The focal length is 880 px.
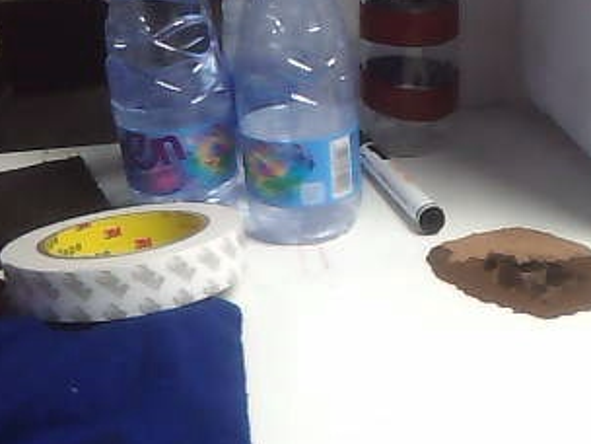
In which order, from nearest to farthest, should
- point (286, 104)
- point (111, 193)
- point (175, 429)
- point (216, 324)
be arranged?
point (175, 429) < point (216, 324) < point (286, 104) < point (111, 193)

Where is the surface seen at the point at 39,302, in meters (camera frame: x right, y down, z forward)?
(-0.114, 0.037, 0.402)

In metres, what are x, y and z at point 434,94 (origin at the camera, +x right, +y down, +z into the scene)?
(0.089, -0.081, 0.571)

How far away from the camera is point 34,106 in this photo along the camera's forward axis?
2.82 metres

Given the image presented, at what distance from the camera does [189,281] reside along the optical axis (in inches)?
15.84

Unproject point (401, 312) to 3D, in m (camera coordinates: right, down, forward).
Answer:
(0.051, 0.043, 0.417)

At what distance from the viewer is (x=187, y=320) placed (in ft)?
1.27

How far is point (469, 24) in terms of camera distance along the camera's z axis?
2.067 ft

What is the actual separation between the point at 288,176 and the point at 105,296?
0.12 metres

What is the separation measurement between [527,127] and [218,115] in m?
0.23

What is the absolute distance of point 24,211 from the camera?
0.52 metres

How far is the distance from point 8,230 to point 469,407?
0.29m

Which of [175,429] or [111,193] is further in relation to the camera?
[111,193]

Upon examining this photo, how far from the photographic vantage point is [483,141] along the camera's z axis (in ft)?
1.95

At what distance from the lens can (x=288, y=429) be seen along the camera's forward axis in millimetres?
349

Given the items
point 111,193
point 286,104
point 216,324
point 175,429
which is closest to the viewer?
point 175,429

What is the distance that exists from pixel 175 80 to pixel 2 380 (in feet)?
0.62

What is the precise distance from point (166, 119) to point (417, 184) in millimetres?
158

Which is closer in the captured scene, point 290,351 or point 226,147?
point 290,351

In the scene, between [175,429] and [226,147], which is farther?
[226,147]

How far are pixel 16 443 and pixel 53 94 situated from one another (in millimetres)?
2693

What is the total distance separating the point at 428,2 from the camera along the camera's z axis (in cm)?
55.3

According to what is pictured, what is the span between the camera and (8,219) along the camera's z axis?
0.52m
